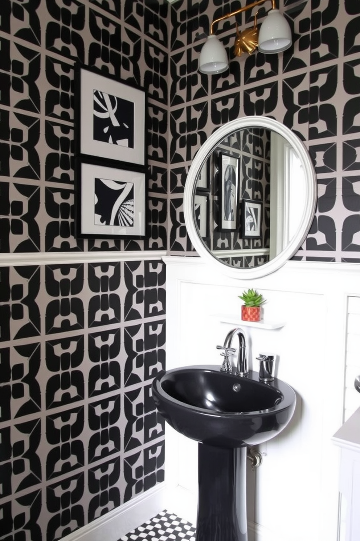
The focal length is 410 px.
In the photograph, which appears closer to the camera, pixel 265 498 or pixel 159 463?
pixel 265 498

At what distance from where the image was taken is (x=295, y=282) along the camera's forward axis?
5.40 ft

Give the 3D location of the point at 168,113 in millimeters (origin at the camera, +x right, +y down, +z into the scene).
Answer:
(-59, -805, 2105)

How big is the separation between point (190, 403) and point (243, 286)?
1.83 ft

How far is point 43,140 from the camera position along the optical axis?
1570mm

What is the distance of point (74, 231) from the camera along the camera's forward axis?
1.70 m

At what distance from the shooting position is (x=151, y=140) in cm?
202

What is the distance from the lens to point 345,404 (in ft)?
5.03

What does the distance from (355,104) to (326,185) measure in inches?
11.7

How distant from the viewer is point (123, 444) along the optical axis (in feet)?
6.37

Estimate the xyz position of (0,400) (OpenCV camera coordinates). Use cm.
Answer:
(-65, 47, 148)

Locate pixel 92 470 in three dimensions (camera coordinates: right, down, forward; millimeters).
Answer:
(-383, 877, 1803)

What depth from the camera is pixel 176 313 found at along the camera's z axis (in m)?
2.09

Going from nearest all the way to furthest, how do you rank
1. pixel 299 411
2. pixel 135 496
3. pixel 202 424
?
1. pixel 202 424
2. pixel 299 411
3. pixel 135 496

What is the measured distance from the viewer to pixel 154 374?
2.10 meters

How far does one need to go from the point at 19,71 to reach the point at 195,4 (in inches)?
39.2

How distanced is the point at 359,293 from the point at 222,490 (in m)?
0.91

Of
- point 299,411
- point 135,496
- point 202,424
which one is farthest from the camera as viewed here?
point 135,496

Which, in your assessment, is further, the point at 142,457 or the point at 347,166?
the point at 142,457

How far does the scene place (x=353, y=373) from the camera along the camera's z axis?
1.51 meters

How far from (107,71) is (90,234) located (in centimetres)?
72

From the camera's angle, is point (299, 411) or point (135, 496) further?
point (135, 496)

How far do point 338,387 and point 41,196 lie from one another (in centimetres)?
134
